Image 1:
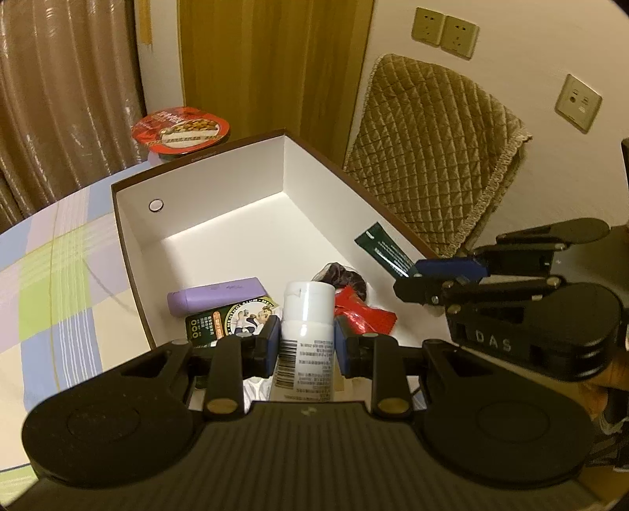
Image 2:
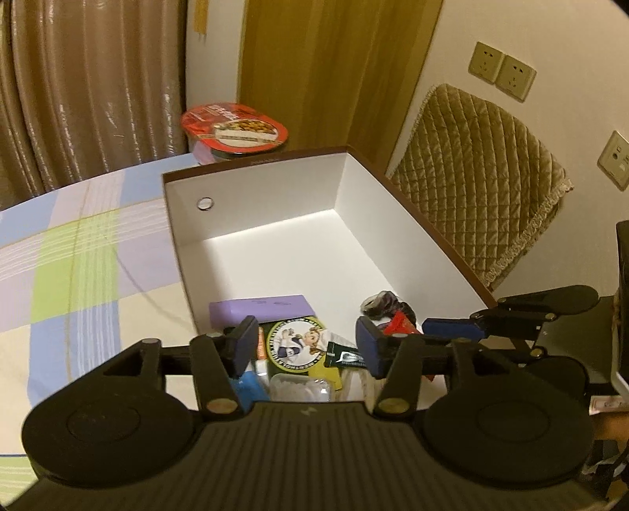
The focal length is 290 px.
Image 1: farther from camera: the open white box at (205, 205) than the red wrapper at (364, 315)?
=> yes
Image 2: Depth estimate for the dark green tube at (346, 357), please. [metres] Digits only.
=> 0.268
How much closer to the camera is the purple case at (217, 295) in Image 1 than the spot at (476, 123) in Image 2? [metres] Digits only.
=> 0.224
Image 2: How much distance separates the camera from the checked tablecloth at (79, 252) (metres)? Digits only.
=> 0.328
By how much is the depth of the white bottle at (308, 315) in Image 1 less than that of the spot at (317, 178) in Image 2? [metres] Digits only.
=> 0.254
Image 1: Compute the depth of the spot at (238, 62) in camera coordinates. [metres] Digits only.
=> 0.511
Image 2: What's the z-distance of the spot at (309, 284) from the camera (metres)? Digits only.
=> 0.361
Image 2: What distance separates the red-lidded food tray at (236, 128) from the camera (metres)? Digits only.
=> 0.415
